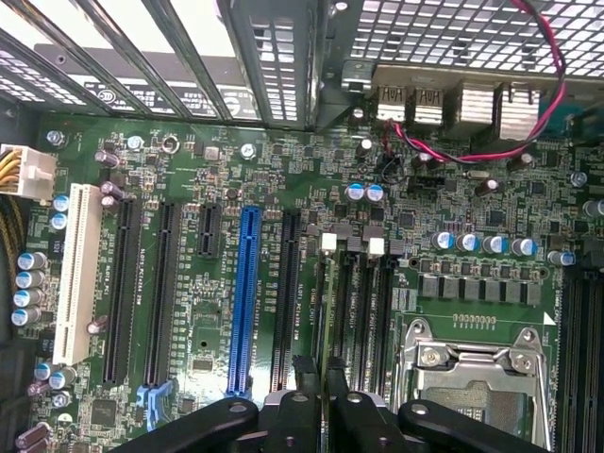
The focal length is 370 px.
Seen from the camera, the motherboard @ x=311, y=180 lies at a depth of 7.5in.
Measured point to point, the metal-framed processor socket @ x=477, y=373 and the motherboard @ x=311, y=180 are 4.9in apart.
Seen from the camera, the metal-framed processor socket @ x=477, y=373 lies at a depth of 7.0in.
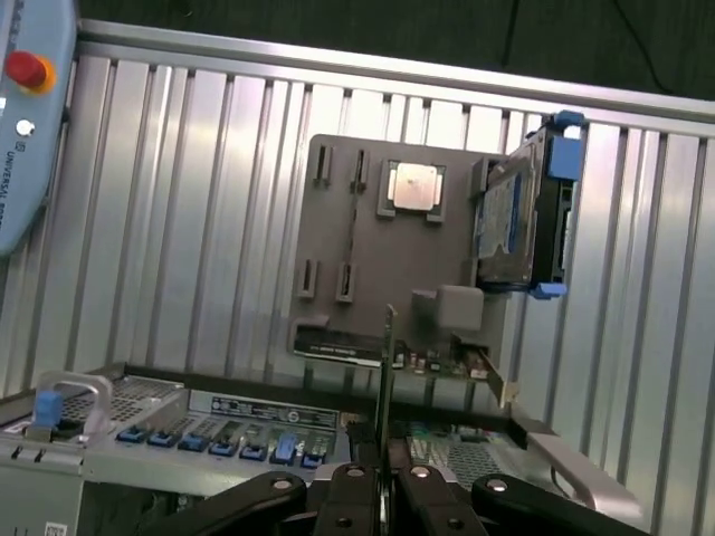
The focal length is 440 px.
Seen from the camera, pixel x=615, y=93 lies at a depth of 17.1in.
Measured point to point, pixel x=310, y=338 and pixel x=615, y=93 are 15.1in apart.
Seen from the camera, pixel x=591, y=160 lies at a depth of 17.1in.
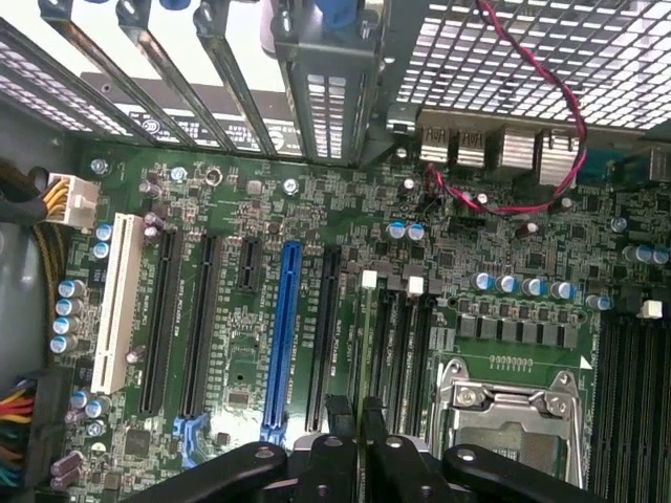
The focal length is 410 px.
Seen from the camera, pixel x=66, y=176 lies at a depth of 7.5in.
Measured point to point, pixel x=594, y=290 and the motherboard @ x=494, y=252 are 2.2in apart.
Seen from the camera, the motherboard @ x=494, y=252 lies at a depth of 8.4in.
